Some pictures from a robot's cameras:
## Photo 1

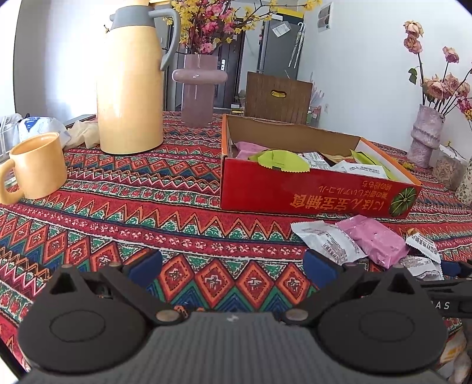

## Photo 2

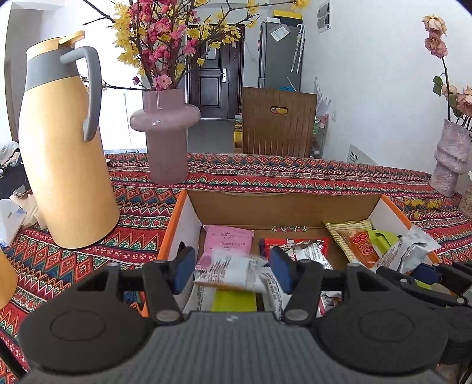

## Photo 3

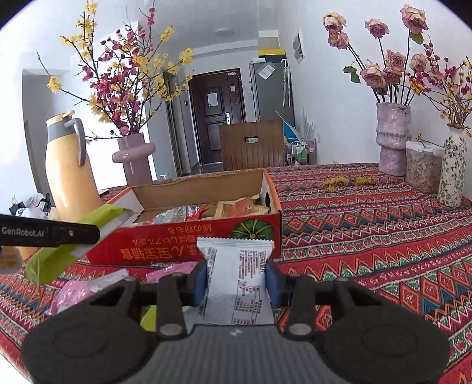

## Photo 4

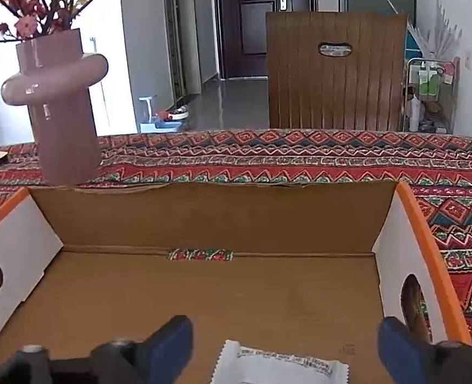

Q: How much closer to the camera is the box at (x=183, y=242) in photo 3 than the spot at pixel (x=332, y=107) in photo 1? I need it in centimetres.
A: 143.9
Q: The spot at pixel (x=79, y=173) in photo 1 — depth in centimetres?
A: 30.6
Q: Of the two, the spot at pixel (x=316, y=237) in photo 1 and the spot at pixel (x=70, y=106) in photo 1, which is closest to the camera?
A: spot at pixel (x=316, y=237) in photo 1
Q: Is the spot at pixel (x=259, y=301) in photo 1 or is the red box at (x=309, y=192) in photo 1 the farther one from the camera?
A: red box at (x=309, y=192) in photo 1
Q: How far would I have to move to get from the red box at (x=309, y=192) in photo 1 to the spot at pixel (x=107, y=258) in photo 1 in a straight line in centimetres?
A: 23.6
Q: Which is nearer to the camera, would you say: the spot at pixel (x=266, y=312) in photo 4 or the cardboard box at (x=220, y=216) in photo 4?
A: spot at pixel (x=266, y=312) in photo 4
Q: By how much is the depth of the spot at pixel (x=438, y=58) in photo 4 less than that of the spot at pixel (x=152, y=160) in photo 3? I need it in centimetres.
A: 76.6
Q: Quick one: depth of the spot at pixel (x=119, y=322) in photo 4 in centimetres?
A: 28.0
